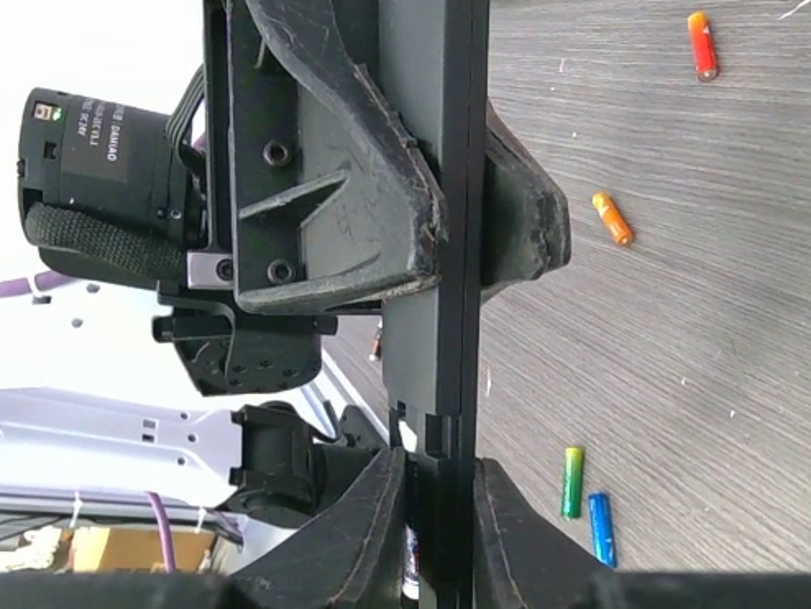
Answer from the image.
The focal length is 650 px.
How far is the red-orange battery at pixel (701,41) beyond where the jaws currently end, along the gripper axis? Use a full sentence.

The forward offset of the red-orange battery at pixel (701,41) from the gripper's fingertips along the approach axis is 11.9 in.

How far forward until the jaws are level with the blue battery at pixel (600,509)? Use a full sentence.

Projected onto the approach axis, the distance from the fingertips to the blue battery at pixel (600,509) comes to 3.9 in.

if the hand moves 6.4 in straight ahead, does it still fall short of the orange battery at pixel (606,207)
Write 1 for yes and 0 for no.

1

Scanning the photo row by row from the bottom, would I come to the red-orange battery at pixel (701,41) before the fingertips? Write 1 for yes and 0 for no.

0.

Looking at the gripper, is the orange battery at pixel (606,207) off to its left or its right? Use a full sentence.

In this image, the orange battery at pixel (606,207) sits on the gripper's right.

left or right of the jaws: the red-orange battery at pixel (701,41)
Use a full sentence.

With respect to the fingers, the red-orange battery at pixel (701,41) is located on the right.

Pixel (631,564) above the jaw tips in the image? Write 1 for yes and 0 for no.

0.

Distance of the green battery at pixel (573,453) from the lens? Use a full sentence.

Measured from the camera, the green battery at pixel (573,453) is 15.4 in away.

